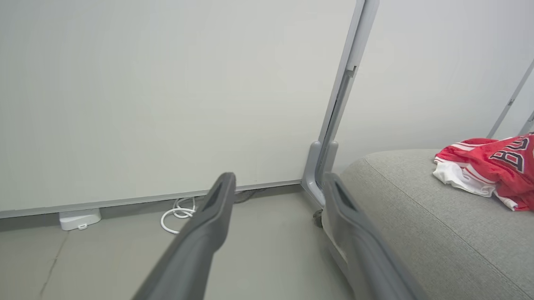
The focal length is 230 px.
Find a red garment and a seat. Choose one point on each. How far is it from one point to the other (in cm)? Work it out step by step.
Red garment: at (523, 162), depth ≈ 36.0 cm
Seat: at (495, 261), depth ≈ 30.0 cm
Offset in the image plane ≈ 17.1 cm
Depth offset = 36.0 - 30.0 = 6.0 cm
Total distance = √(offset in the image plane² + depth offset²) = √(17.1² + 6.0²) = 18.1 cm
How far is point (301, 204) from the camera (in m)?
0.873
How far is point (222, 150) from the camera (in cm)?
67.4
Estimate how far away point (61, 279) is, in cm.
48.4
